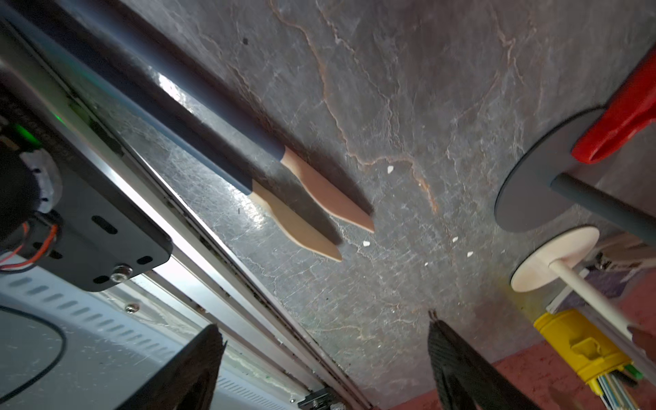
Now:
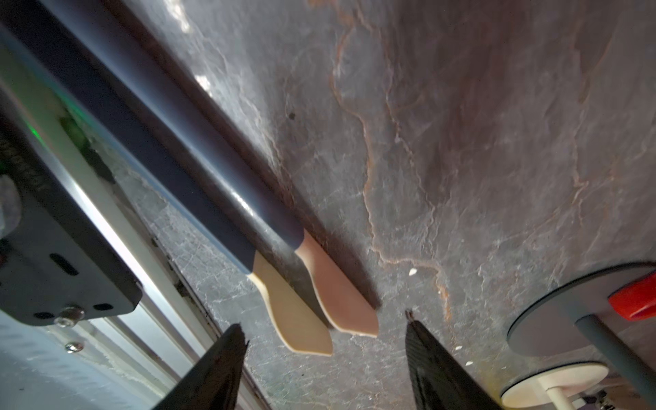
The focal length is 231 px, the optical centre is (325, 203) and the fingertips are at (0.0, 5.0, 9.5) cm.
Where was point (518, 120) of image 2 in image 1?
out of view
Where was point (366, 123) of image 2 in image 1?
[307, 32]
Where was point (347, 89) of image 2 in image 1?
[282, 3]
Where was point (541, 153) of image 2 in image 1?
[464, 21]
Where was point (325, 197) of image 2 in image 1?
[294, 113]
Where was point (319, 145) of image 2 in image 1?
[275, 63]
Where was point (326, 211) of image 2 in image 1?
[299, 126]
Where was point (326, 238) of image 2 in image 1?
[307, 153]
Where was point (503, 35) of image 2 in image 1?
out of view
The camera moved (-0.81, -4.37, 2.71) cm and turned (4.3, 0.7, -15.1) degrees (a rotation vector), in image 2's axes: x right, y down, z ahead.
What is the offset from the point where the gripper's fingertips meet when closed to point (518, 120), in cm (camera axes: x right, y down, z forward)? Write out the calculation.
Match in image 1: out of view, so can't triangulate
Estimated depth ≈ 11.0 cm
Right of the camera ≈ 9.3 cm
Down from the camera ≈ -3.7 cm
From the fingertips = (right, down, depth) − fingertips = (9.3, -3.7, 11.0) − (0.0, 5.0, 9.5) = (9.3, -8.7, 1.5) cm
Between the fingers? no
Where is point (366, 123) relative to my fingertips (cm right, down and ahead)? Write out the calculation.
Match in image 1: (307, 32)
Lens distortion: small, but non-square pixels can throw off triangulation
Estimated depth ≈ 10.5 cm
Right of the camera ≈ 1.8 cm
Down from the camera ≈ -3.4 cm
From the fingertips = (right, down, depth) − fingertips = (1.8, -3.4, 10.5) − (0.0, 5.0, 9.5) = (1.8, -8.4, 1.0) cm
Between the fingers? no
